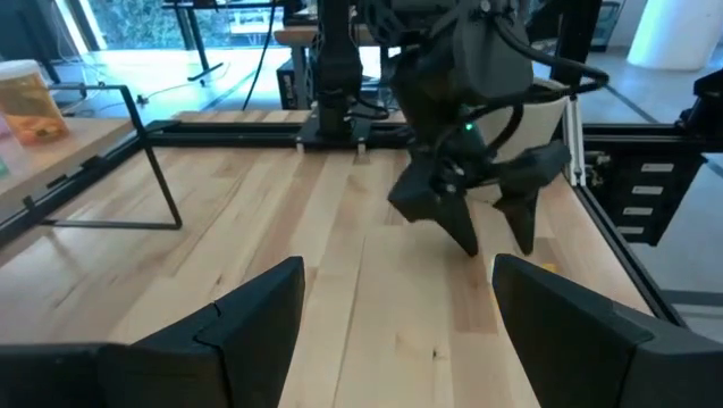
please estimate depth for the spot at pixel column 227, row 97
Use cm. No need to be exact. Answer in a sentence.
Seen from the camera, the spot at pixel column 227, row 97 lies at a depth of 338cm.
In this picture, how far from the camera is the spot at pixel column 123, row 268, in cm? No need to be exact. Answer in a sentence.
From the viewpoint of this photo, the spot at pixel column 123, row 268 is 41cm away.
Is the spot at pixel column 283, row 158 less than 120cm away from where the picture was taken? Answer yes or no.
Yes.
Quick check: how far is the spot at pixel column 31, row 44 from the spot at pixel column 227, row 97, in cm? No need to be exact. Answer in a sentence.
In the real scene, the spot at pixel column 31, row 44 and the spot at pixel column 227, row 97 are separated by 191cm, point to point.
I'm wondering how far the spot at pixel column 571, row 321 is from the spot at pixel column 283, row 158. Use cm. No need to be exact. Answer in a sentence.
From the spot at pixel column 283, row 158 to the spot at pixel column 571, row 321 it is 59cm.
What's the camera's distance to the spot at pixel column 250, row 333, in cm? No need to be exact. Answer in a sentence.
Seen from the camera, the spot at pixel column 250, row 333 lies at a depth of 7cm.
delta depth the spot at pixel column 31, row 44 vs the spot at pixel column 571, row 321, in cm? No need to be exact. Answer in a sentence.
Subtracting the depth of the spot at pixel column 571, row 321 from that of the spot at pixel column 31, row 44 gives 336cm.
